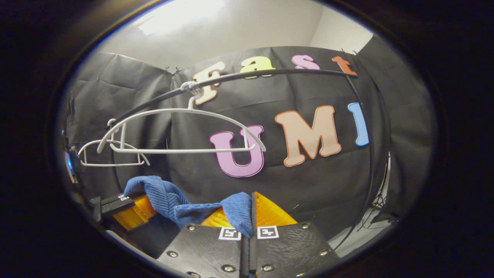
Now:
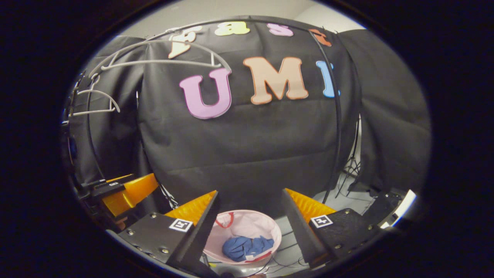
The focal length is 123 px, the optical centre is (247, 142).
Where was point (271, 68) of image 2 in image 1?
[304, 124]
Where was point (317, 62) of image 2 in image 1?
[349, 106]
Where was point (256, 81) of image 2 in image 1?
[289, 141]
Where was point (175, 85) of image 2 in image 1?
[205, 137]
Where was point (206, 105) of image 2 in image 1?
[238, 165]
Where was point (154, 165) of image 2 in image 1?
hidden
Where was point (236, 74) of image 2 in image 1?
[268, 133]
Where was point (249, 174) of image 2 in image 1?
hidden
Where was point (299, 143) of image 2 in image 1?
[329, 198]
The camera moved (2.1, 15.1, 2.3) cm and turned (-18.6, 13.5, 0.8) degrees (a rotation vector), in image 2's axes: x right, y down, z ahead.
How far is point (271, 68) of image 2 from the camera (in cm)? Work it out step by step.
Match in image 1: (304, 124)
Lens distortion: too large to triangulate
Depth by eye: about 56.6 cm
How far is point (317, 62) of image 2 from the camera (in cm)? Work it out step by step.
Match in image 1: (349, 106)
Lens distortion: too large to triangulate
Depth by eye: about 54.9 cm
